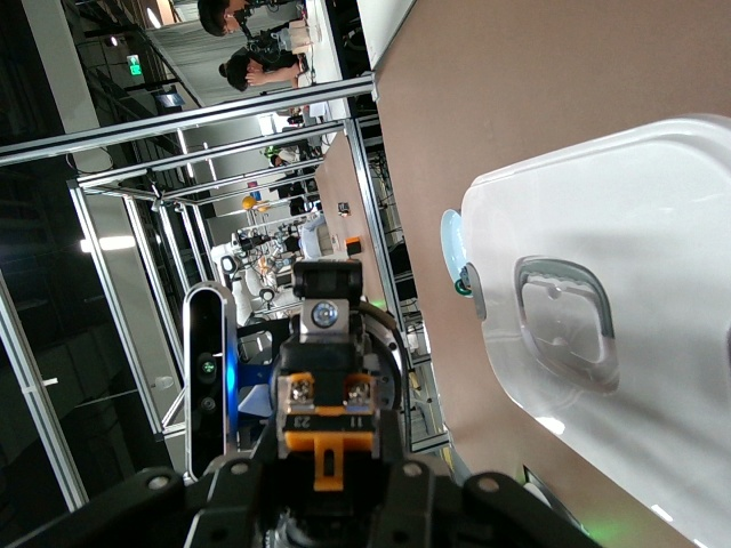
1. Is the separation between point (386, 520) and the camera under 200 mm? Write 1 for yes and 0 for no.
1
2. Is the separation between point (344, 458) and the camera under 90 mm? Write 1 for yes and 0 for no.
0
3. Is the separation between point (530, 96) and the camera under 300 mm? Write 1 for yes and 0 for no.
0
